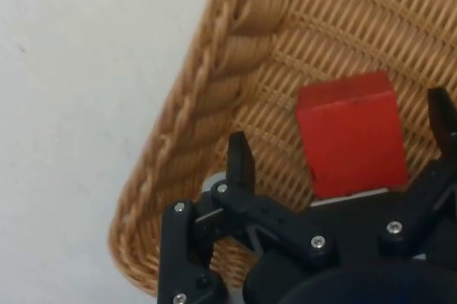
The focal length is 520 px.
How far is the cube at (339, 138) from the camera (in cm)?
25.7
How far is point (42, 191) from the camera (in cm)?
36.3
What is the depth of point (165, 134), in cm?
27.4
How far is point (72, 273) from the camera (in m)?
0.39
